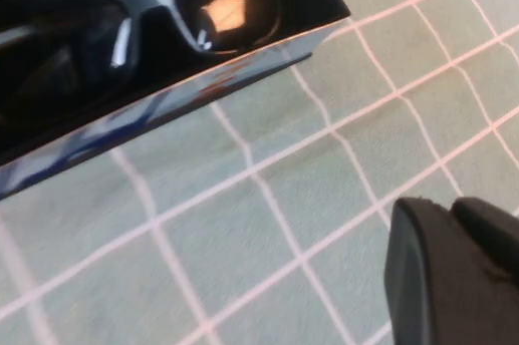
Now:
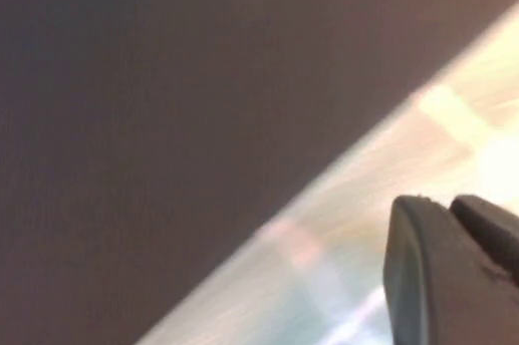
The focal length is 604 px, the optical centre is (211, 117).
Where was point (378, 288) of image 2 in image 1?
[201, 194]
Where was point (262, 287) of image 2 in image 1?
[133, 176]
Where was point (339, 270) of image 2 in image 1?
[181, 179]
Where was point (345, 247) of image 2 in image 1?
[187, 168]
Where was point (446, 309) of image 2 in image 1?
on the gripper
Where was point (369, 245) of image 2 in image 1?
[201, 170]
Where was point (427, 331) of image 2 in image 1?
on the gripper
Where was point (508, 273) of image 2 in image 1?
on the gripper
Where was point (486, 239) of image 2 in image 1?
on the gripper
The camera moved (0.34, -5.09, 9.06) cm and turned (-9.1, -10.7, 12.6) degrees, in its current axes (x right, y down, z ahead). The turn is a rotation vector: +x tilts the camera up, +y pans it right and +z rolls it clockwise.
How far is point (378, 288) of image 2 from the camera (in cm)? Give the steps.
Match in image 1: (201, 194)
Lens distortion: small
Corrected for the turn = (201, 194) rotated by (9.1, 10.7, -12.6) degrees = (320, 86)
Parallax in y = 86 − 288 = -202 px
Pixels from centre = 86 − 117 = -31 px
Depth = (focal length × move down − pixels from centre × move ahead) / parallax = (604 × (-5.09) − (-31) × 9.06) / (-202) = (-3074.36 − (-280.86)) / (-202) = -2793.5 / (-202) = 13.8 cm
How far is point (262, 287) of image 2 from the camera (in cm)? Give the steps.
Match in image 1: (133, 176)
Lens distortion: small
Corrected for the turn = (133, 176) rotated by (9.1, 10.7, -12.6) degrees = (250, 83)
Parallax in y = 83 − 287 = -204 px
Pixels from centre = 83 − 117 = -34 px
Depth = (focal length × move down − pixels from centre × move ahead) / parallax = (604 × (-5.09) − (-34) × 9.06) / (-204) = (-3074.36 − (-308.04)) / (-204) = -2766.32 / (-204) = 13.6 cm
